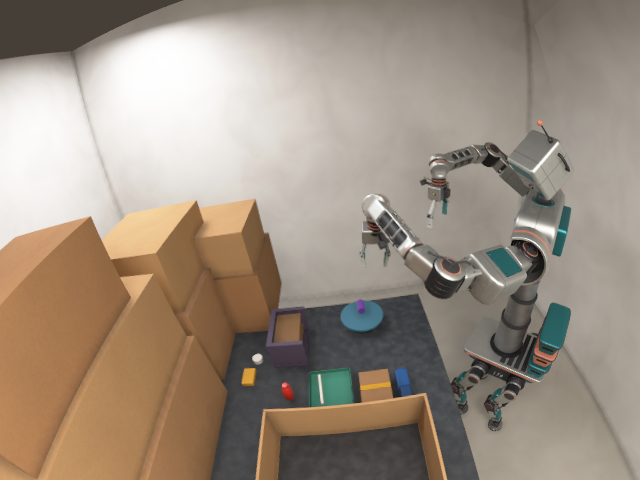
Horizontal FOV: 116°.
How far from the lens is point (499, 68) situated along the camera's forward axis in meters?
1.85

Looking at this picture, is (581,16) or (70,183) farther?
(70,183)

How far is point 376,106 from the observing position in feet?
6.73

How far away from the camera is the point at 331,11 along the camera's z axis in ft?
5.61

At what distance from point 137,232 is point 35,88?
1559 mm

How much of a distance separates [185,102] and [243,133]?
1.641ft

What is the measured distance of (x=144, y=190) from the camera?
233.6 centimetres

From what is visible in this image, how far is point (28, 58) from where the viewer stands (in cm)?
124.4

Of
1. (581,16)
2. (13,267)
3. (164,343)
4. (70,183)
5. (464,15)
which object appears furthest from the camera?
(70,183)

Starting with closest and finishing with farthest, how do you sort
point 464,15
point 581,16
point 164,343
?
point 164,343 < point 581,16 < point 464,15

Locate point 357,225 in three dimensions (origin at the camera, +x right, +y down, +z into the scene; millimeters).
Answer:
(301, -116, 2528)

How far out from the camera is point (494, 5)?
160.6cm

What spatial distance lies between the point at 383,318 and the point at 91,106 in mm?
2650

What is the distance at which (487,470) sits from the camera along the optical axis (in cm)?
130.1

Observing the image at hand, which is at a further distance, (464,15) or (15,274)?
(464,15)

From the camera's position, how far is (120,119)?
6.628 ft

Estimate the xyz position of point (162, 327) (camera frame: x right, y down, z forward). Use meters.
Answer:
(-0.520, 0.289, 0.932)

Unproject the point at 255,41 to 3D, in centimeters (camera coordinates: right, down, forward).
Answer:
(-43.1, -132.7, 180.6)

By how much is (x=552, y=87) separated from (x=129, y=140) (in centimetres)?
320.0

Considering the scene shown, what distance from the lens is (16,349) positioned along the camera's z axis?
1.283 feet

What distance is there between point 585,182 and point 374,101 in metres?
1.55

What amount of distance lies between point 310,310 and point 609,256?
1877 millimetres

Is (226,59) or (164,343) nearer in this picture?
(164,343)
